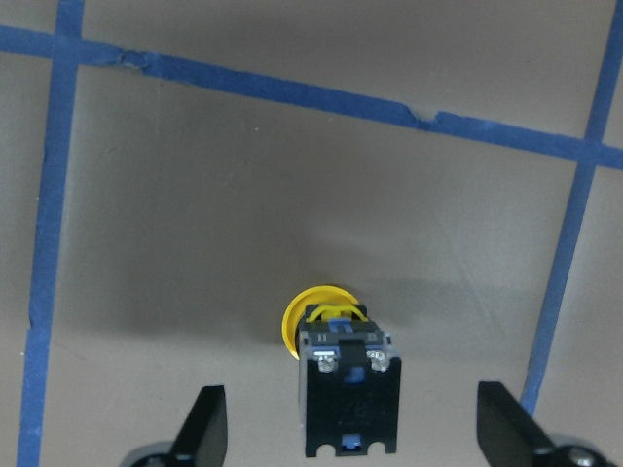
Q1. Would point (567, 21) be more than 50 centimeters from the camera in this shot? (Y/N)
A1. N

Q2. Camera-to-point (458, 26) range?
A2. Its depth is about 20.0 centimeters.

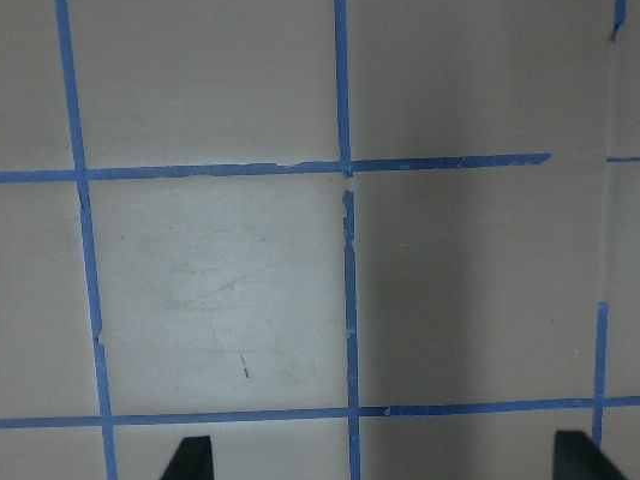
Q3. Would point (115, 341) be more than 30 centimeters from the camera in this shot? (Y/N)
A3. Y

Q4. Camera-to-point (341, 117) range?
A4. Its depth is about 49.9 centimeters.

